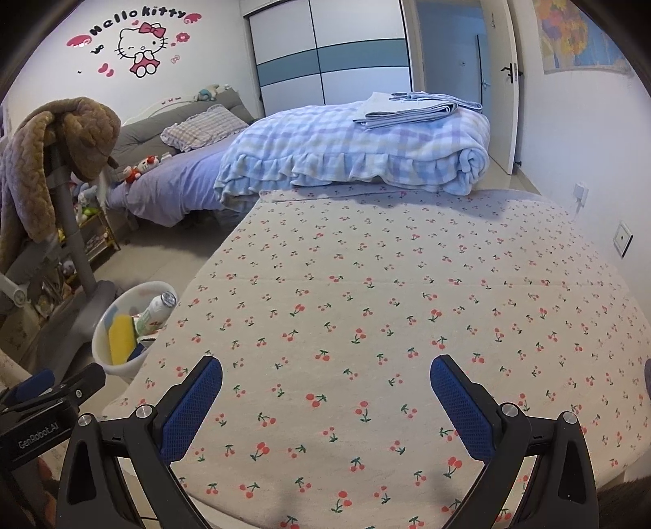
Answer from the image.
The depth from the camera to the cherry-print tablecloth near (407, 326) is 0.247 metres.
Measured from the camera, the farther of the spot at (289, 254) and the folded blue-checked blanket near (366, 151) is the folded blue-checked blanket near (366, 151).
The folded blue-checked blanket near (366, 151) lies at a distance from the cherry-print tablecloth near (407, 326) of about 0.355 metres.
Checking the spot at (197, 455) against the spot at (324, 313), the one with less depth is the spot at (197, 455).
